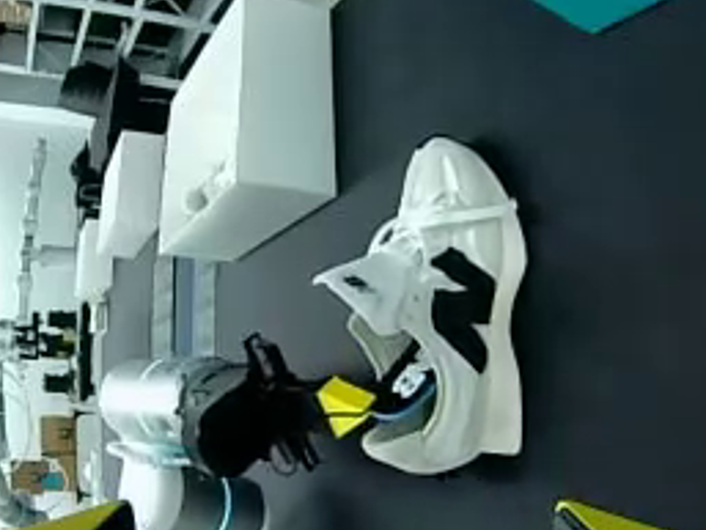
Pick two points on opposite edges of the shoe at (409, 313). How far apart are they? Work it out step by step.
Physical size ≈ 14.1 cm
Endpoints: (351, 330), (518, 284)
Size in pixels = √((518 - 351)² + (330 - 284)²) = 173 px
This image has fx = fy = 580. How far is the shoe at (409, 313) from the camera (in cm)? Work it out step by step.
Distance = focal length · physical size / size in pixels = 580 · 14.1 / 173 = 47.3 cm
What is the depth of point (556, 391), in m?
0.423
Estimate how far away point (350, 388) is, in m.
0.444
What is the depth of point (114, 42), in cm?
451.4
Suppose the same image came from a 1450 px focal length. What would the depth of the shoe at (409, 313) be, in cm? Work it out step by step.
Distance = focal length · physical size / size in pixels = 1450 · 14.1 / 173 = 118.2 cm
